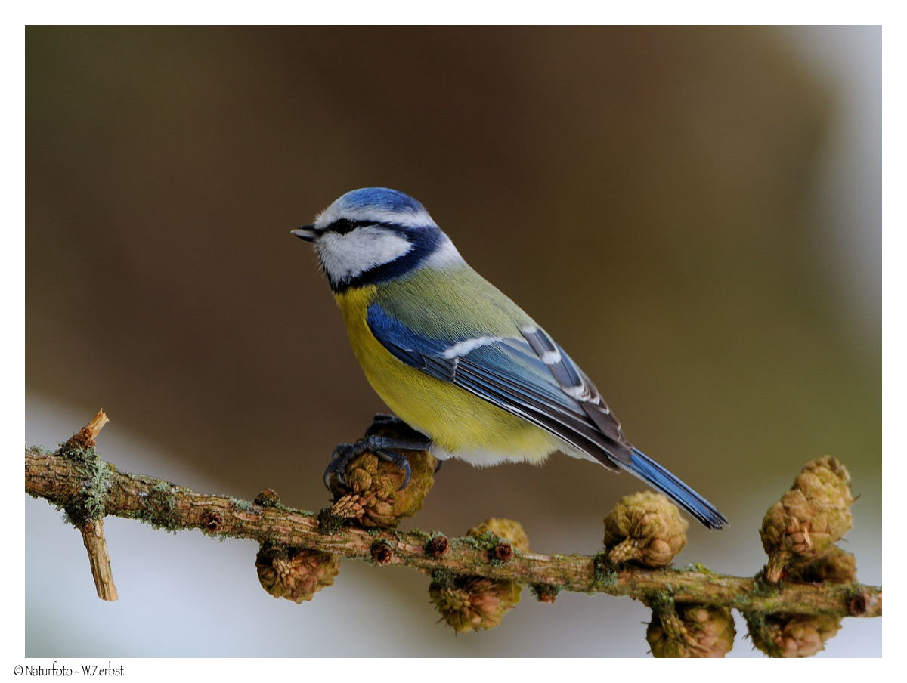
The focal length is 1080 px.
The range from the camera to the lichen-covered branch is twenty-four centimetres.
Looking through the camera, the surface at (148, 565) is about thirty-three centimetres away.
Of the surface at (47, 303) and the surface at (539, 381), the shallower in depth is the surface at (539, 381).
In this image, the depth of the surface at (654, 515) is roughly twenty-three centimetres.
